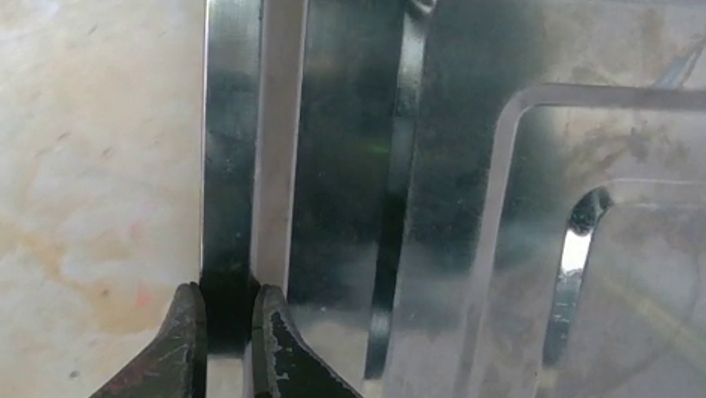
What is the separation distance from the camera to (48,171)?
0.137 metres

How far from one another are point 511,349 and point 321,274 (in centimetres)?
5.2

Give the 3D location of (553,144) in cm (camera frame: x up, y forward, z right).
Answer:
(1.2, 15.3, 4.4)

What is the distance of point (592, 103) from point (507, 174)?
0.023m

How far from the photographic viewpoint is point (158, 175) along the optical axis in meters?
0.142

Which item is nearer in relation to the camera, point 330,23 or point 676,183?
point 330,23

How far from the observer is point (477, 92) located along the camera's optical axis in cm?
14.7

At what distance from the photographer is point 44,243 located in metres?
0.142

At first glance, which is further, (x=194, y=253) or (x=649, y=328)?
(x=649, y=328)

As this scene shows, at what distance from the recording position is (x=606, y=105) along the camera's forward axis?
0.500 ft

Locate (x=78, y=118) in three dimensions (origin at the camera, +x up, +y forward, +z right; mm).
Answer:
(18, 135, -60)

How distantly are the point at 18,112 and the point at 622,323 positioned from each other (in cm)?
15.1

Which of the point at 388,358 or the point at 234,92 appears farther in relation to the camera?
the point at 388,358

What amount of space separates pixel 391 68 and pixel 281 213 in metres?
0.040

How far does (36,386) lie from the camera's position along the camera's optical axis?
0.151 meters

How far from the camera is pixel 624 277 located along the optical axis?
0.165m

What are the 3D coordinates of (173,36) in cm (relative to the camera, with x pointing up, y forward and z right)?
(3.4, 13.4, -3.8)

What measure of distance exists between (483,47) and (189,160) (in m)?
0.068

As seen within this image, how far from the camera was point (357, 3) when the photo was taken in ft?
0.452

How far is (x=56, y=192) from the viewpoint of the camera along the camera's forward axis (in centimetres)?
13.9

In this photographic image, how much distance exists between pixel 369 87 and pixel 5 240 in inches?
3.55
